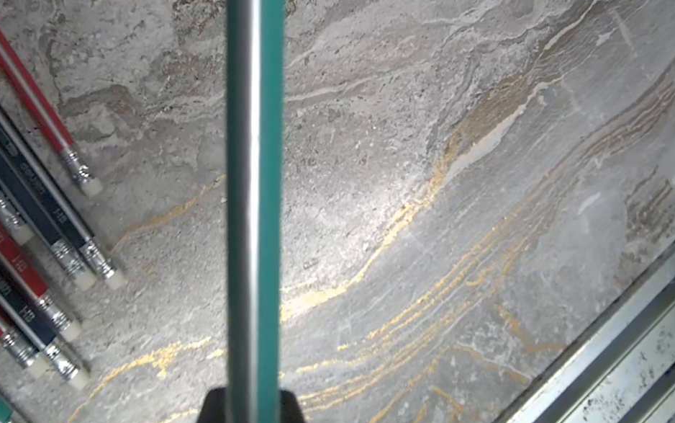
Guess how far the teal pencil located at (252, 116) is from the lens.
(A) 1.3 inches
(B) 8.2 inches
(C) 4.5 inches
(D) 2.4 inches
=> (D) 2.4 inches
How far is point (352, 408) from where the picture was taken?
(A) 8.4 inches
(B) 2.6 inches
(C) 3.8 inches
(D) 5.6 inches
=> (A) 8.4 inches
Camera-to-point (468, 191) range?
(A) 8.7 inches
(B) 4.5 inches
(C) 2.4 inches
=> (A) 8.7 inches
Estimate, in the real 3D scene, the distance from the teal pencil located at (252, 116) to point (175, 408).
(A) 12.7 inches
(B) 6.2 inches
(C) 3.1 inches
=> (B) 6.2 inches
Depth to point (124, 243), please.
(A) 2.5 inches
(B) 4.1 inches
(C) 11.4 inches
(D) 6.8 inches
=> (D) 6.8 inches
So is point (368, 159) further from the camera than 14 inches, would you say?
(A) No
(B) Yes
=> (A) No
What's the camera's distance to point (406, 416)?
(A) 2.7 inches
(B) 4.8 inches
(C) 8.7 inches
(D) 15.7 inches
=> (C) 8.7 inches
